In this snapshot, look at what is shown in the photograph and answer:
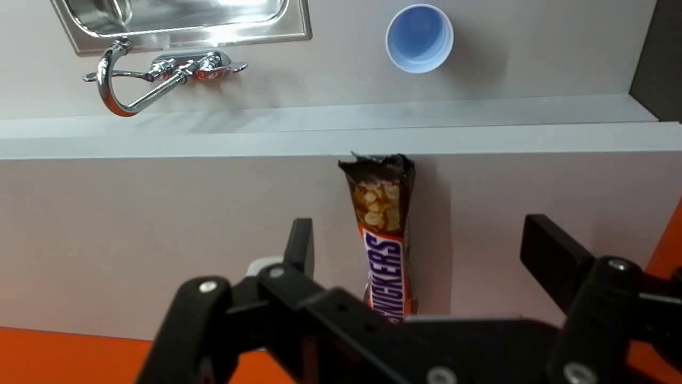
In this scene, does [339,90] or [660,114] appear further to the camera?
[339,90]

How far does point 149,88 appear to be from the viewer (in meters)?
0.772

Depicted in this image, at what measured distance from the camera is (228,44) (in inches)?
27.68

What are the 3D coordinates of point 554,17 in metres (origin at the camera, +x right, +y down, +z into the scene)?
(0.323, -0.262, 0.600)

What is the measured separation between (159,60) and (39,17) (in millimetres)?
244

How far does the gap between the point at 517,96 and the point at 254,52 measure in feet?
1.550

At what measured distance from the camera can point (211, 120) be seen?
0.758m

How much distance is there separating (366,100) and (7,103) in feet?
2.611

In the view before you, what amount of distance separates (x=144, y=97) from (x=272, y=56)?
0.229m

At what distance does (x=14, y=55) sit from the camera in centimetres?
78.9

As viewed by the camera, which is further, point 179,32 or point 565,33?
point 179,32

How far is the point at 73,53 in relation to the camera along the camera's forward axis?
0.766 m

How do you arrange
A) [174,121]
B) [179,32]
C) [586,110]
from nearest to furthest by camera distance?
1. [586,110]
2. [179,32]
3. [174,121]

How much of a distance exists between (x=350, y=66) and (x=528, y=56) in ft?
0.973

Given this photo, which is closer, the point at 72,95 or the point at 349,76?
the point at 349,76

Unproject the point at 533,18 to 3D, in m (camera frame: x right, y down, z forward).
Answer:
(0.293, -0.262, 0.604)

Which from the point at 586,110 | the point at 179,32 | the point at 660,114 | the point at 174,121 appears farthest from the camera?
the point at 174,121

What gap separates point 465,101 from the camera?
691mm

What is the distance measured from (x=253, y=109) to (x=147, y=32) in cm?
23.2

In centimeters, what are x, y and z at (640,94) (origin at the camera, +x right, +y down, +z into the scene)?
(47.1, -14.9, 61.8)

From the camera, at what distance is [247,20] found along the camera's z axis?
0.701m

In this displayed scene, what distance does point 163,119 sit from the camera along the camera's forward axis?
0.784 meters

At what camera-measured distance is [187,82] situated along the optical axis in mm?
760
